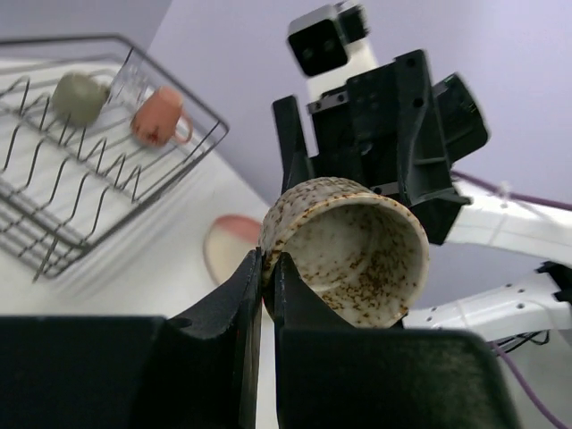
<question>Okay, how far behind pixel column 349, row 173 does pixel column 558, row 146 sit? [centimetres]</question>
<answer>34.3 cm</answer>
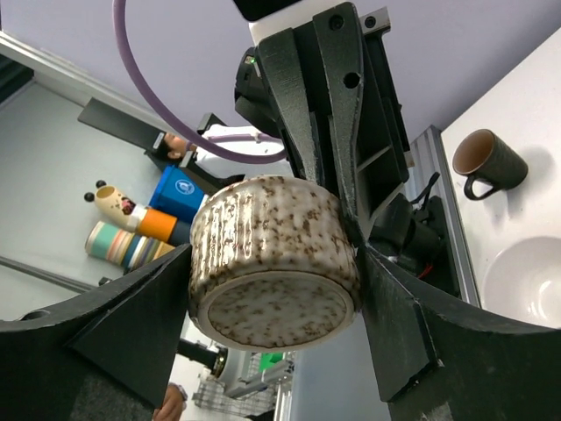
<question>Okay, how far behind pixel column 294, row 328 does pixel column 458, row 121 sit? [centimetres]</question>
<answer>52.9 cm</answer>
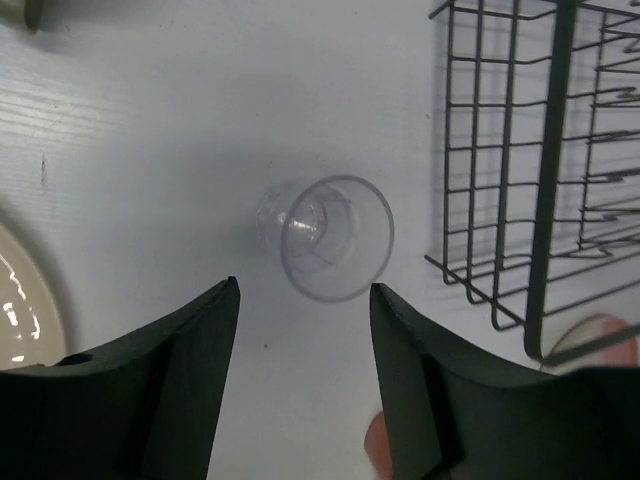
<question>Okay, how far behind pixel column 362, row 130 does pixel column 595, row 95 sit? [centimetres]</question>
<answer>10.4 cm</answer>
